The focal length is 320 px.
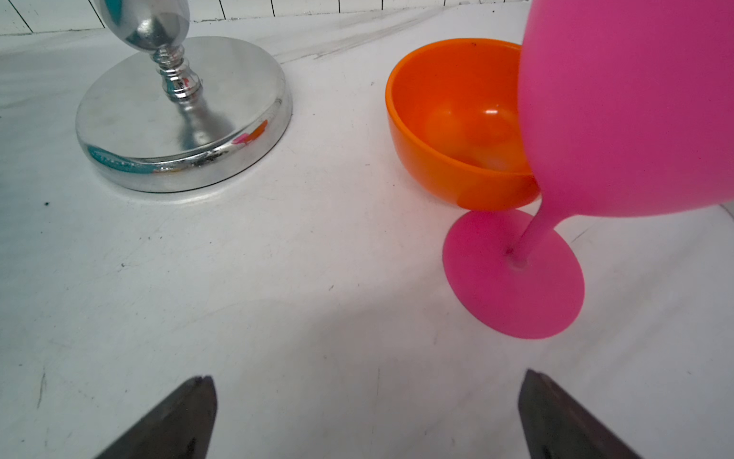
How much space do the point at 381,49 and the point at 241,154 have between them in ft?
0.596

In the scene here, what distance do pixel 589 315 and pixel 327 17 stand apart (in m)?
0.353

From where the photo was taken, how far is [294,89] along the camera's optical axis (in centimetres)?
27.1

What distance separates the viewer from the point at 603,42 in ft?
0.231

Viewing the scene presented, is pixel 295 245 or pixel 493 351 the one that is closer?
pixel 493 351

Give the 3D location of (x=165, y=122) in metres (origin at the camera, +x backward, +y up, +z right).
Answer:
(-0.209, 0.066, -0.134)

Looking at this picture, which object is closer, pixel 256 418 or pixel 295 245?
pixel 256 418

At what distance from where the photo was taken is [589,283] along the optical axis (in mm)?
177

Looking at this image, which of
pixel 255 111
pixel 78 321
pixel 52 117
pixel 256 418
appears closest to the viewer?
pixel 256 418

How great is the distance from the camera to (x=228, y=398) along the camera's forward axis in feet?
0.477

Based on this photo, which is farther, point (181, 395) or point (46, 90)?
point (46, 90)

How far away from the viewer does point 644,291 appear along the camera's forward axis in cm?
17.5

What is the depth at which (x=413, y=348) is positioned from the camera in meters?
0.158

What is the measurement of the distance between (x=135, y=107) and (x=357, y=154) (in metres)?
0.157

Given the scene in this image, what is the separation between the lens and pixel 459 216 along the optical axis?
20.0cm

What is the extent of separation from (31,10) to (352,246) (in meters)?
0.427

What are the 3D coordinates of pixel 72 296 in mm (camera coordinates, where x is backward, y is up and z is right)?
(-170, -32, -155)

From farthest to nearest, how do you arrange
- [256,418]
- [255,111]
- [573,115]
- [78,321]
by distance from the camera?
[255,111] > [78,321] > [256,418] > [573,115]

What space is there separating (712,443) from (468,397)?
0.100m

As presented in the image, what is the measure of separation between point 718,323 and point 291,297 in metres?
0.218

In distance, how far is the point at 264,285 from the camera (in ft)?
0.572

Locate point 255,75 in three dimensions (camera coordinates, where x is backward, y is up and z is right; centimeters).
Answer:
(-24.3, 11.2, -8.6)

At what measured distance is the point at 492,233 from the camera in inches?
7.49
